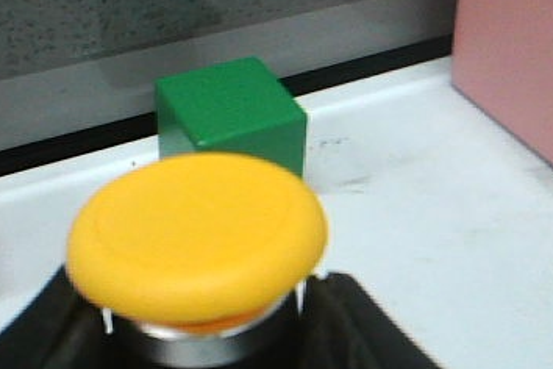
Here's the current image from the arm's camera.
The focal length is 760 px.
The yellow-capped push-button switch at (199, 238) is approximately 3.5 centimetres in width.
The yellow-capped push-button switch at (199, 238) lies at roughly 10.4 centimetres from the camera.
